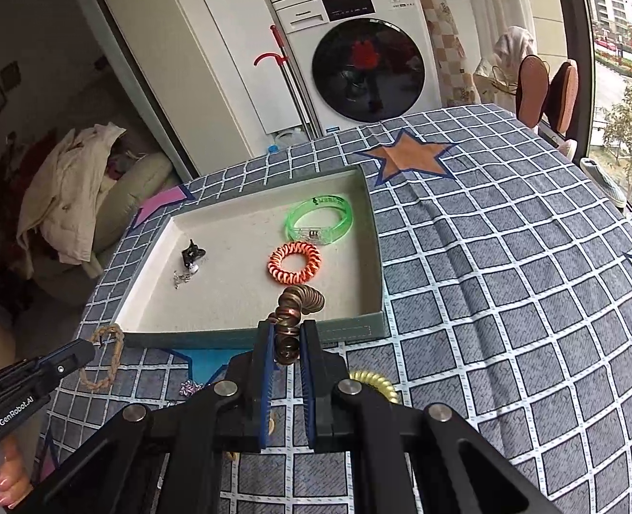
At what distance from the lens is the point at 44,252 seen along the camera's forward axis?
2.993 feet

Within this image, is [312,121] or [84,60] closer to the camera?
[312,121]

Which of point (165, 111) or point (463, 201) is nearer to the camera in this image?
point (463, 201)

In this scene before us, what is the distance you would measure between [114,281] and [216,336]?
0.29 meters

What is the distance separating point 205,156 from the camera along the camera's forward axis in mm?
1120

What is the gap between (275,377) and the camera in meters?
0.23

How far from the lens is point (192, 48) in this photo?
78.5cm

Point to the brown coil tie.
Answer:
(299, 303)

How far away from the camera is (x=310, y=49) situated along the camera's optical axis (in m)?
1.03

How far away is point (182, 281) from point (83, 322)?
20.8cm

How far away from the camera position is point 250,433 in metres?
0.06

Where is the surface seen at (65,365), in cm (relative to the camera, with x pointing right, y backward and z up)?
(-18.9, -15.6, -8.5)

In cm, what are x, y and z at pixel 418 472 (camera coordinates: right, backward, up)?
(2.7, -5.7, -5.3)

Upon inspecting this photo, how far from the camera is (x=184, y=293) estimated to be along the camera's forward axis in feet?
1.06

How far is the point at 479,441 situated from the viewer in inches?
2.08

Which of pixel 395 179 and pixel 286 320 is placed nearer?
pixel 286 320

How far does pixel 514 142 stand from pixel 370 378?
400mm

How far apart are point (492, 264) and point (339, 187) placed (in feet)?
0.68
